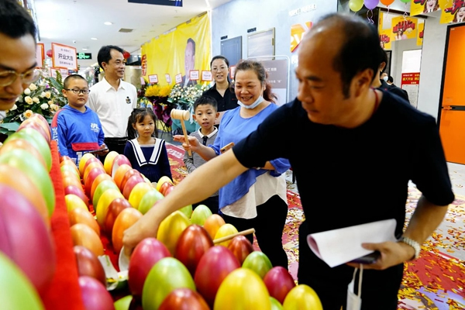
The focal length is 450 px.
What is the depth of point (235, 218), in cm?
254.4
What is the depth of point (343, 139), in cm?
144.9
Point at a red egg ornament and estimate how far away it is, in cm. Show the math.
Position in the image: (144, 263)
Edge pixels: (131, 293), (156, 239)
Size in the image = √((156 - 131)² + (293 - 239)²) = 60 px
True size ≈ 17.0 cm
Depth = focal length · true size / size in the image = 450 · 17.0 / 60 = 127.5 cm
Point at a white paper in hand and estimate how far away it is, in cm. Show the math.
Position in the image: (349, 241)
Edge pixels: (313, 251), (394, 229)
Size in the image = √((394 - 313)² + (251 - 229)²) = 84 px
True size ≈ 23.7 cm
Depth = focal length · true size / size in the image = 450 · 23.7 / 84 = 127.0 cm
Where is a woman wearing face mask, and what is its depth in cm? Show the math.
Position in the image: (257, 183)
Edge pixels: (239, 63), (273, 265)
Size in the image = √((273 - 239)² + (265 - 63)²) = 205 px
True size ≈ 114.5 cm
Depth = focal length · true size / size in the image = 450 · 114.5 / 205 = 251.3 cm
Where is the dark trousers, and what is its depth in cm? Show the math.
Position in the image: (266, 229)
Edge pixels: (256, 206), (286, 268)
Size in the image = √((286 - 256)² + (268 - 206)²) = 69 px
True size ≈ 39.3 cm
Depth = focal length · true size / size in the image = 450 · 39.3 / 69 = 256.3 cm
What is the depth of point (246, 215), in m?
2.461
